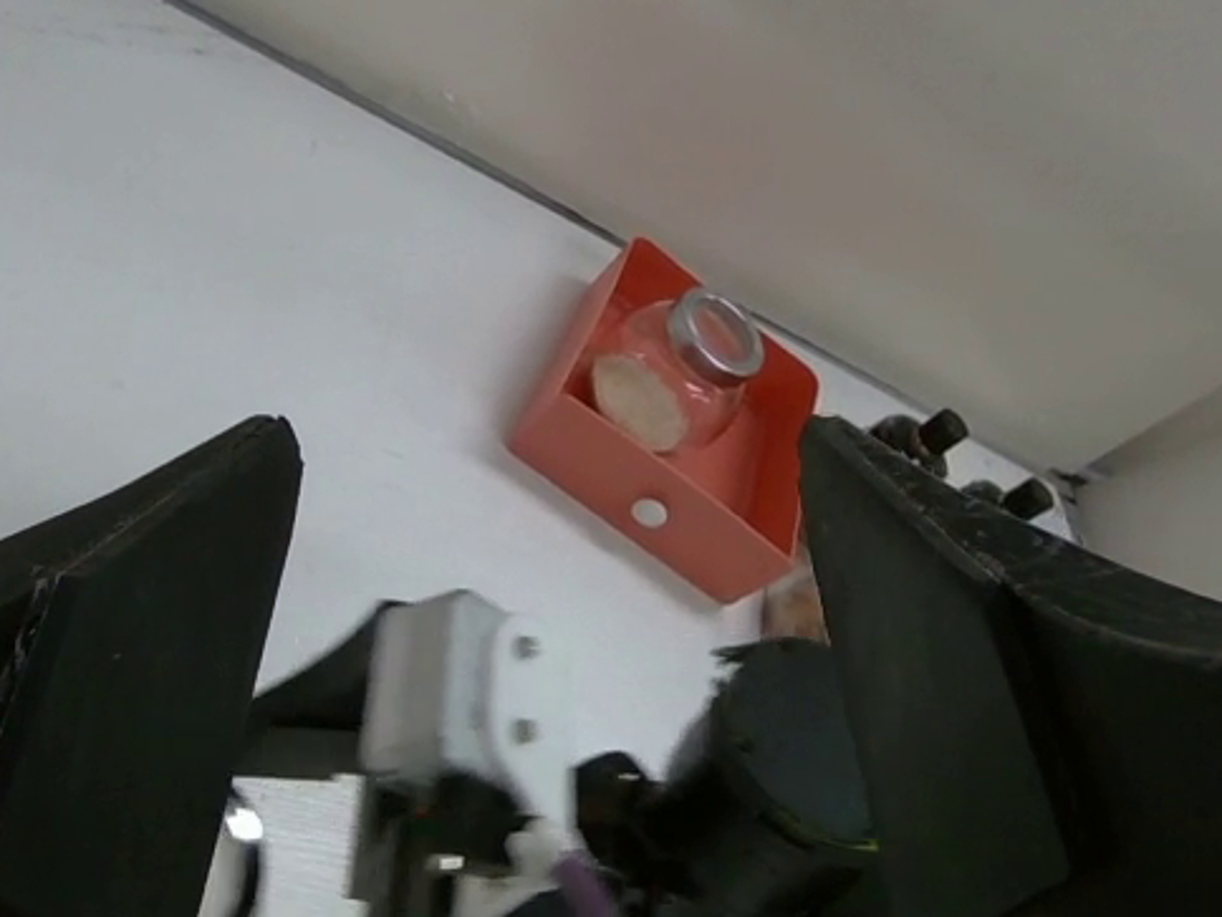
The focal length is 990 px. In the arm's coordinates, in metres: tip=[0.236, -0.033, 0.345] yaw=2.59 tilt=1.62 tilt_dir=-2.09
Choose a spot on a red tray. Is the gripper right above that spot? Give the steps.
Red tray: pixel (629, 466)
Where the gripper would land: (67, 898)
Offset right in the picture ≈ 0.229 m
Offset up in the picture ≈ 0.249 m
Picture right, in the arm's axes = (cos(yaw), sin(yaw)) = (cos(2.59), sin(2.59)) = (-0.852, 0.524)
Picture up, in the arm's axes = (-sin(yaw), cos(yaw)) = (-0.524, -0.852)
Move = offset right × picture right + offset up × picture up = 0.229 × (-0.852, 0.524) + 0.249 × (-0.524, -0.852) = (-0.326, -0.092) m
Goal = tip + move = (0.236, -0.033) + (-0.326, -0.092) = (-0.090, -0.125) m
Length of the move = √((-0.326)² + (-0.092)²) = 0.339 m
Lined up (within 0.02 m)? 0.339 ≥ 0.02, so no
